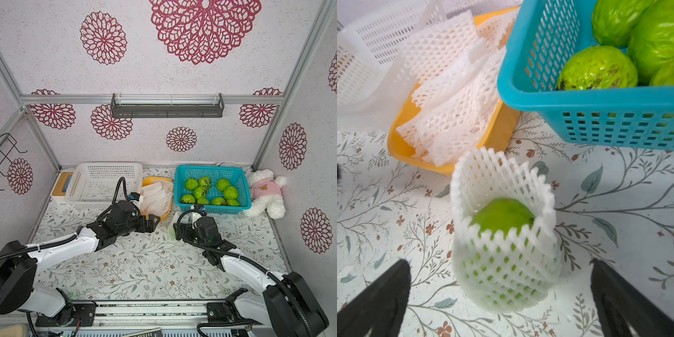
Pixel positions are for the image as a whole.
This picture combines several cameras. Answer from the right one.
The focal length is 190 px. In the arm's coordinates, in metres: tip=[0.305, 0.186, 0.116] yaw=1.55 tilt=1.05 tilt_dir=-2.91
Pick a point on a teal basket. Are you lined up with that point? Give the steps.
Teal basket: at (642, 98)
Spot straight below the gripper: (546, 279)
Gap right in the image: about 0.083 m
Gap up in the image: about 0.076 m
Image right, in the arm's axes = (cos(yaw), sin(yaw)) = (cos(1.55), sin(1.55)) = (0.021, 1.000)
Image up, in the arm's axes = (-sin(yaw), cos(yaw)) = (-1.000, 0.021)
Move = gap right * image right + gap up * image up = 0.083 * (0.021, 1.000) + 0.076 * (-1.000, 0.021) = (-0.074, 0.085) m
Target = tip + move = (0.305, 0.186) + (-0.074, 0.085) = (0.231, 0.271) m
Length of the move = sqrt((-0.074)^2 + 0.085^2) = 0.113 m
Lined up (within 0.02 m)? 0.113 >= 0.02, so no
